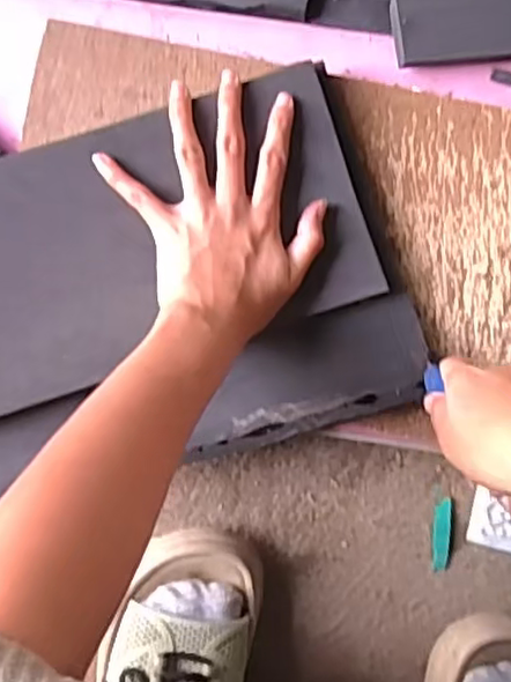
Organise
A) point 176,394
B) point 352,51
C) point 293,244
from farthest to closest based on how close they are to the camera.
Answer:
point 352,51, point 293,244, point 176,394

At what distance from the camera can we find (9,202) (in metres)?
0.441

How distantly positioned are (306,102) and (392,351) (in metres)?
0.165

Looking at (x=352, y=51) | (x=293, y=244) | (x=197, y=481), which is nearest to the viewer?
(x=293, y=244)

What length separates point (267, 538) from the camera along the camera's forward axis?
0.554 metres

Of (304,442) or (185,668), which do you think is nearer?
(185,668)

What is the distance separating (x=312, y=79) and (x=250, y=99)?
41mm

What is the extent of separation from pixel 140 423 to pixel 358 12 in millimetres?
334

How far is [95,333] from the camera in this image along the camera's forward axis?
17.41 inches

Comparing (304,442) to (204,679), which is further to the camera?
(304,442)

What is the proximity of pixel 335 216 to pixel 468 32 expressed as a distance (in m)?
0.164

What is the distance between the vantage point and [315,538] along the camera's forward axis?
55.6 centimetres

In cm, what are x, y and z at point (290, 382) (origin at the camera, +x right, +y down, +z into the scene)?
(2.2, 2.5, 45.5)

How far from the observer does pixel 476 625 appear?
1.738 feet

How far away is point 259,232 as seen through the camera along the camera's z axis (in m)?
0.422

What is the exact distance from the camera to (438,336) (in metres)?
0.476

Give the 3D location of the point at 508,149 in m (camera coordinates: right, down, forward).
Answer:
(0.167, -0.127, 0.472)

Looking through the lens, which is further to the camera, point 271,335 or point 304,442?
point 304,442

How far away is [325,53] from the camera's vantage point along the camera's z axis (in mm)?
478

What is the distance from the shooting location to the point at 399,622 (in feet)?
1.838

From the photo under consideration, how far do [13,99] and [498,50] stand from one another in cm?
32.7

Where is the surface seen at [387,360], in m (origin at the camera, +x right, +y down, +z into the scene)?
(0.082, 0.011, 0.454)

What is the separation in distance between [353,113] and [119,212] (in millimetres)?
170
